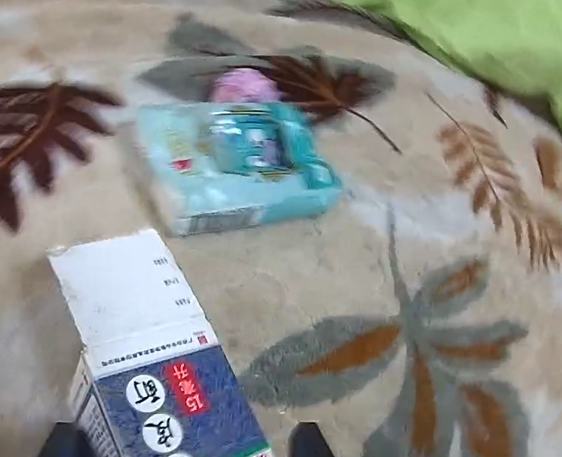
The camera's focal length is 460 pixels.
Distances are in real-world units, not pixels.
Prompt: How long would a straight line from the point at column 268, row 377 to the point at column 486, row 287 be? Roughly is fine. Don't use digits.
Response: Fifteen centimetres

Prompt: Let me check the distance from the point at column 83, row 428 to the point at column 475, row 217. Roughly is fine. Don't use digits.
Response: Twenty-five centimetres

Prompt: How far does the point at column 133, row 448 sit from the point at column 460, row 294? Roughly is fine. Don't use digits.
Response: Eighteen centimetres

